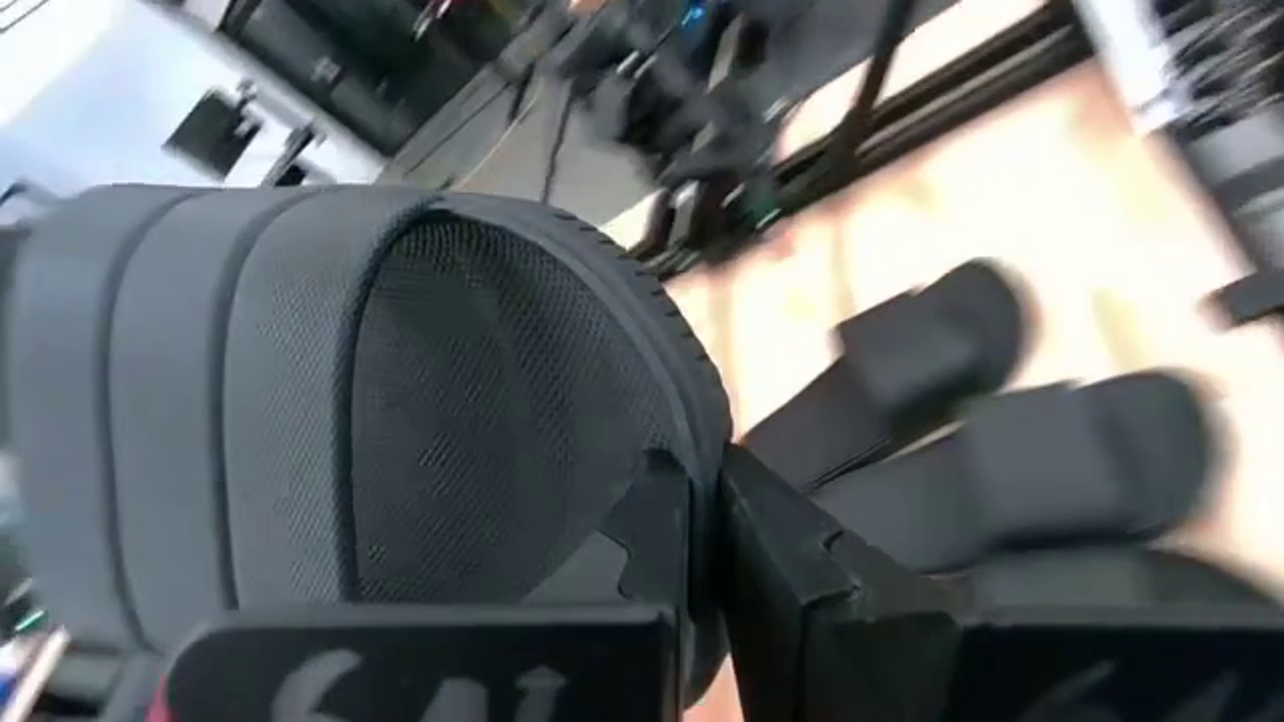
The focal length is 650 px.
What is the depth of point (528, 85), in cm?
490.9
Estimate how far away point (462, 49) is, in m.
4.892
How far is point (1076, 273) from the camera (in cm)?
46.7
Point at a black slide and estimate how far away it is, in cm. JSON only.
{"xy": [1072, 464], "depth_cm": 36.0}
